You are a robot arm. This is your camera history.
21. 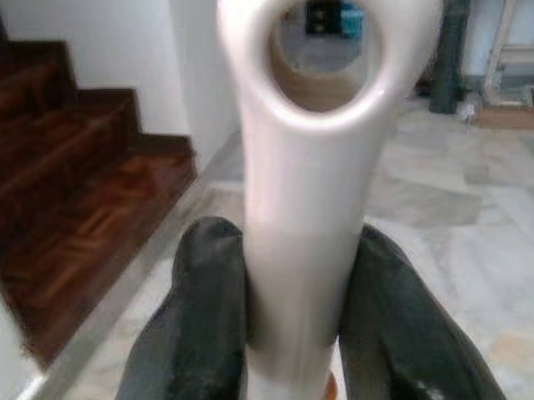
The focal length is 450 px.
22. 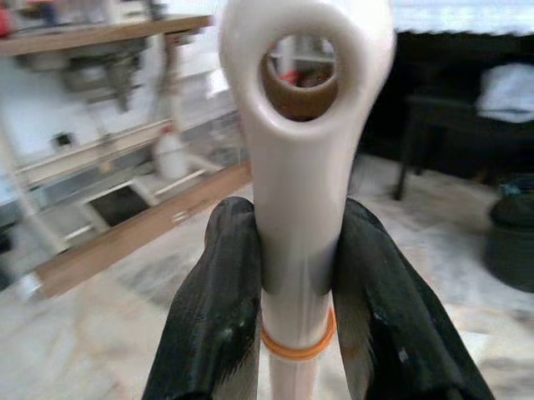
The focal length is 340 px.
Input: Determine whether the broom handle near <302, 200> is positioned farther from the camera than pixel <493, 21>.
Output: no
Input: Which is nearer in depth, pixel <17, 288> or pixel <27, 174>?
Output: pixel <17, 288>
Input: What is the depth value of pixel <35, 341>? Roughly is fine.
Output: 885 mm
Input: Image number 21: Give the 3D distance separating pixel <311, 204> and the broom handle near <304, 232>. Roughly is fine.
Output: 5 mm
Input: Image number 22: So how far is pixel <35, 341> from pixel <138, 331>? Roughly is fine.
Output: 267 mm
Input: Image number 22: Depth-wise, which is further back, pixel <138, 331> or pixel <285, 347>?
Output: pixel <138, 331>
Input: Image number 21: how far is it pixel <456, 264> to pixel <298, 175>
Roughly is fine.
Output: 1219 mm
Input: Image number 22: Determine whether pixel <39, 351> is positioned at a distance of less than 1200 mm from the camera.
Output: yes
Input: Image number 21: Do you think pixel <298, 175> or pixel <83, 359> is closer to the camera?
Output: pixel <298, 175>
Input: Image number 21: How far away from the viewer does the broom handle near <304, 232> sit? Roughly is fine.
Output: 70 mm
